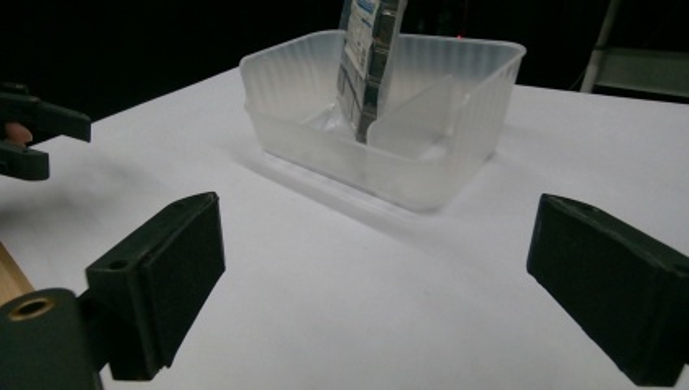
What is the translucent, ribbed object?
A plastic bin
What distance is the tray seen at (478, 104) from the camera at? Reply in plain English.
The tray seen at (478, 104) has a depth from the camera of 241 millimeters.
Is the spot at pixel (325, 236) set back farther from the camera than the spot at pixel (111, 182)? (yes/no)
No.
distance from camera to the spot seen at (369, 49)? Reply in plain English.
In this image, the depth of the spot seen at (369, 49) is roughly 269 millimeters.
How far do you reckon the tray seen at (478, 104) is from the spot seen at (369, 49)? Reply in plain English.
The vector from the tray seen at (478, 104) to the spot seen at (369, 49) has a length of 92 millimeters.
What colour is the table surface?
White
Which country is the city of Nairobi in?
Nairobi is in Kenya.
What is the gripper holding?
Nothing
